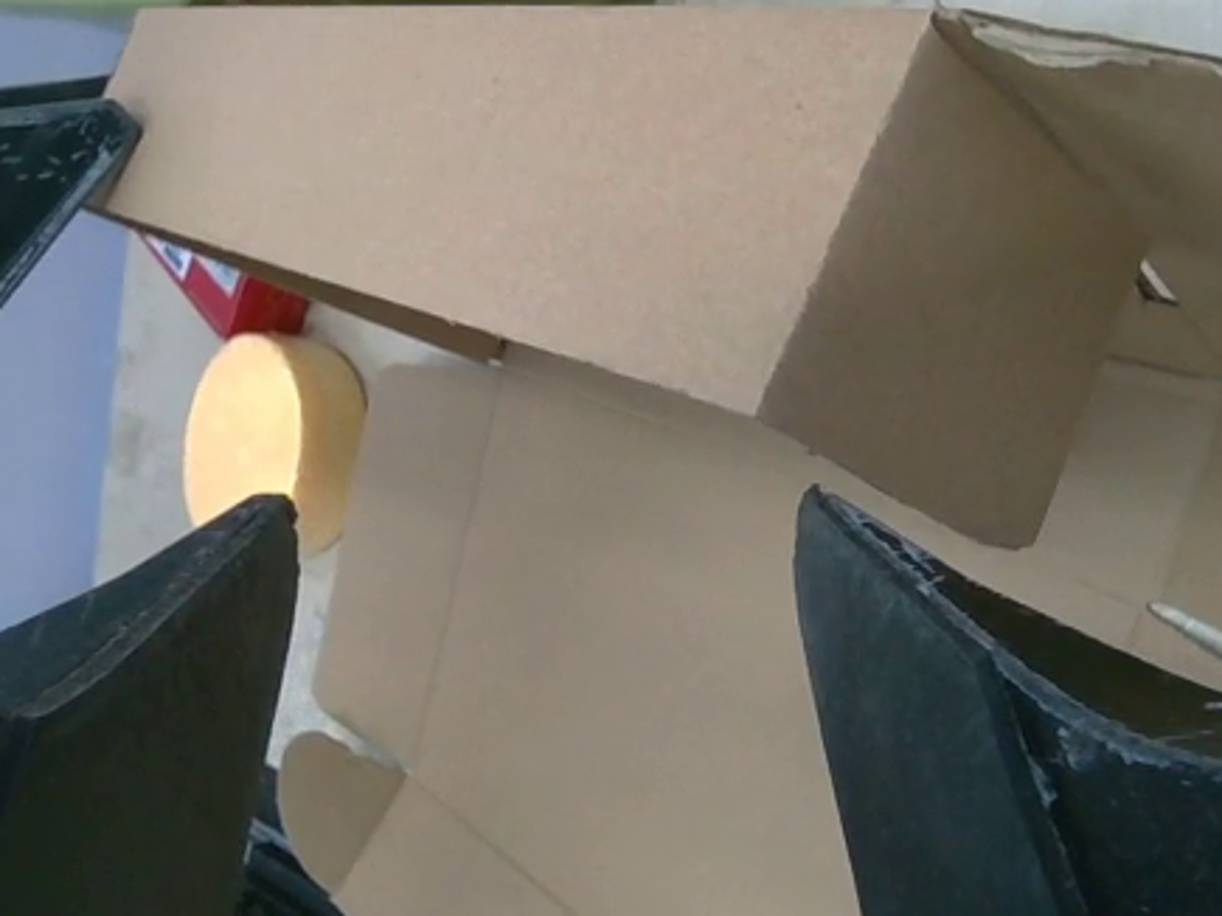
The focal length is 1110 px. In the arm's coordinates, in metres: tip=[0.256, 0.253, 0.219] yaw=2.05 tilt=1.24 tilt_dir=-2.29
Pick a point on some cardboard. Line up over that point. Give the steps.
Cardboard: pixel (580, 838)
Going straight down, the gripper lands at: (1109, 564)
Error right in the picture ≈ -0.194 m
Error up in the picture ≈ -0.093 m
Picture right, in the arm's axes = (cos(yaw), sin(yaw)) = (cos(2.05), sin(2.05)) = (-0.461, 0.887)
Picture up, in the arm's axes = (-sin(yaw), cos(yaw)) = (-0.887, -0.461)
Move = error right · picture right + error up · picture up = -0.194 · (-0.461, 0.887) + (-0.093) · (-0.887, -0.461) = (0.172, -0.129) m
New position = tip + move = (0.256, 0.253) + (0.172, -0.129) = (0.428, 0.124) m
Distance to move = √(0.172² + (-0.129)²) = 0.215 m
Lined up before moving (within 0.02 m)? 0.215 ≥ 0.02, so no
